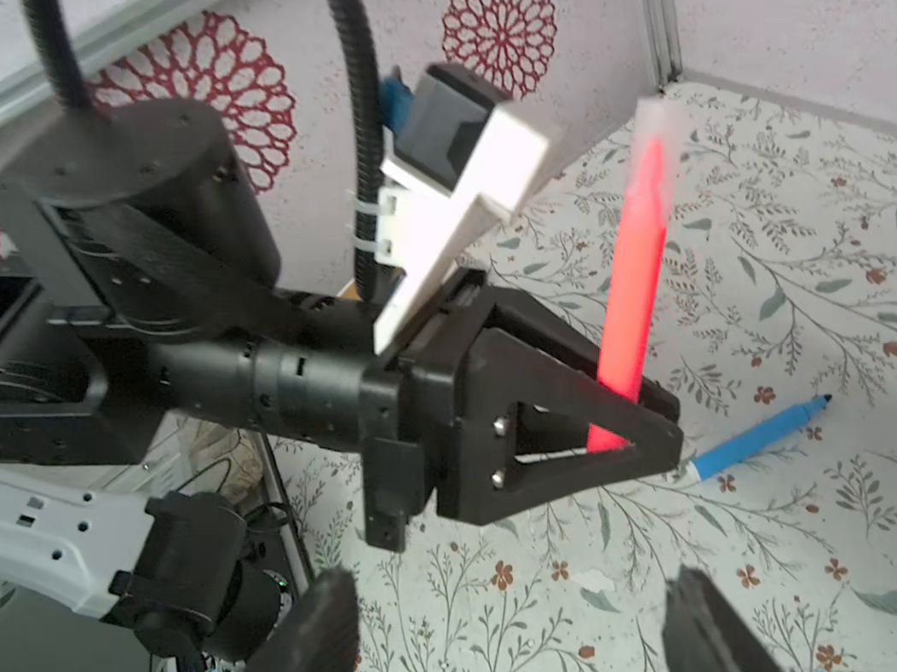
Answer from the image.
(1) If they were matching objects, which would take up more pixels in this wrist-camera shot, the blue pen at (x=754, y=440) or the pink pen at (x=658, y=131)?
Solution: The pink pen
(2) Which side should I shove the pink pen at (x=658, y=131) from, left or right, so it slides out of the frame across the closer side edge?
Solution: Left
